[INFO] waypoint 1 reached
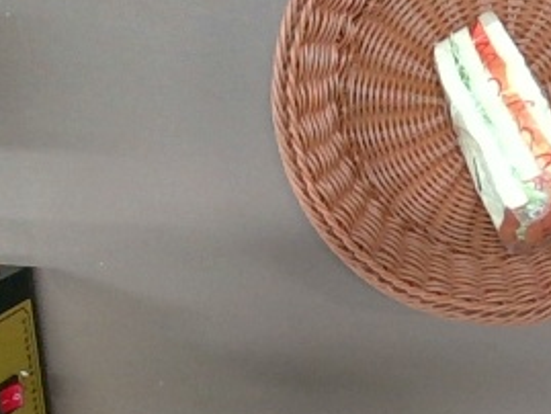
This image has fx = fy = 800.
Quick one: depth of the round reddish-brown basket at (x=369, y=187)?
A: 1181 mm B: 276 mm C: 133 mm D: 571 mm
D
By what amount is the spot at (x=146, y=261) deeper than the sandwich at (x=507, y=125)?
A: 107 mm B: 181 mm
B
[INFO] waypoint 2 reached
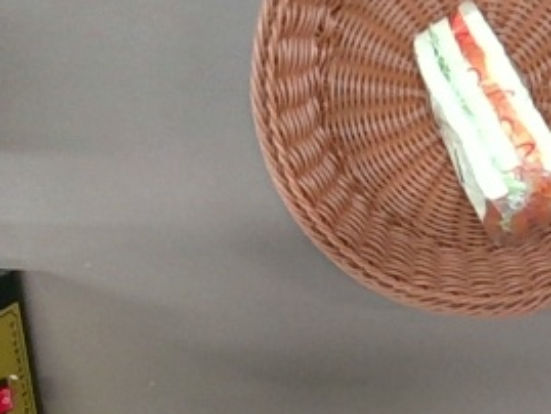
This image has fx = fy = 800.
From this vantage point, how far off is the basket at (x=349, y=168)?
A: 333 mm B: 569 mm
B
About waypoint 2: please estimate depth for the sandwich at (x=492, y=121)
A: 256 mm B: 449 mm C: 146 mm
B
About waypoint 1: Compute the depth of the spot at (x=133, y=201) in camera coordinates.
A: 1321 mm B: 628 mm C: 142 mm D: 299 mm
B
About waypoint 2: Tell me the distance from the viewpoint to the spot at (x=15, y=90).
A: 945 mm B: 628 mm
B
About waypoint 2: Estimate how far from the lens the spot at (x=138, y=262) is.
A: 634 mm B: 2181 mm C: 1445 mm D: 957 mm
A
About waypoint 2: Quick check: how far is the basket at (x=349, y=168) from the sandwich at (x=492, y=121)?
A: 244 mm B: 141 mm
B
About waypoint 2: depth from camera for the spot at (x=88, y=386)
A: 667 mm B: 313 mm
A
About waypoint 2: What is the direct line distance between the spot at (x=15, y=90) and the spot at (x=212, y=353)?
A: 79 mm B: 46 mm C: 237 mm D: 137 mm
C
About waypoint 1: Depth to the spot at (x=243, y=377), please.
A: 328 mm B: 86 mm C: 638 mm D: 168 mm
C
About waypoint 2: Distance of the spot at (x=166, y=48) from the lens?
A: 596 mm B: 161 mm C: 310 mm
A
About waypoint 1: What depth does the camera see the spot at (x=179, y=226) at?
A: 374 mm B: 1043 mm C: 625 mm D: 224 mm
C
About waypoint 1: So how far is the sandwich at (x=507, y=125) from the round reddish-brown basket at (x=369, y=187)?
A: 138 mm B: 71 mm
A
